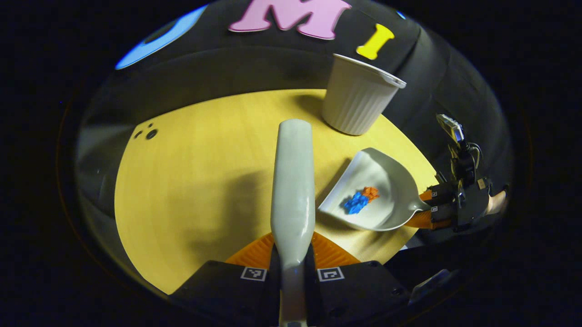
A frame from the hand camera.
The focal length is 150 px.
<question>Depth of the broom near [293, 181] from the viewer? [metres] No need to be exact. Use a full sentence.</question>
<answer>In camera coordinates, the broom near [293, 181] has a depth of 0.12 metres.</answer>
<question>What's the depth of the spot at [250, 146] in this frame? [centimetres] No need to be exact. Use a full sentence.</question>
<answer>Measured from the camera, the spot at [250, 146] is 32 centimetres away.</answer>
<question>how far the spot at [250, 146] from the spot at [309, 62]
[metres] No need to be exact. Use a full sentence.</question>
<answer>In the real scene, the spot at [250, 146] and the spot at [309, 62] are separated by 0.42 metres, point to point.</answer>
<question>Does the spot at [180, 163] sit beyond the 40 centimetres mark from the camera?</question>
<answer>No.</answer>
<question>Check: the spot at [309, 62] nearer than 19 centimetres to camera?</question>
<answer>No.</answer>
